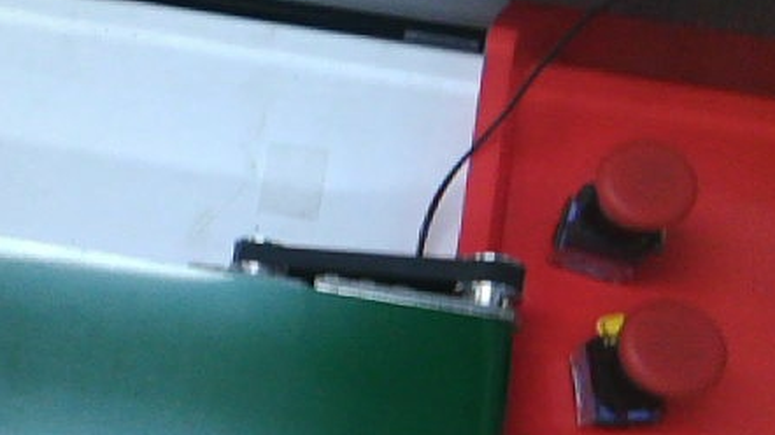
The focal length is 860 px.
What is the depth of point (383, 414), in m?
0.306
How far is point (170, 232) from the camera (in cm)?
40.3
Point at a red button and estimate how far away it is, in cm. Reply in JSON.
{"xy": [646, 181], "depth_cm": 32.8}
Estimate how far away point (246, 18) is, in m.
0.443
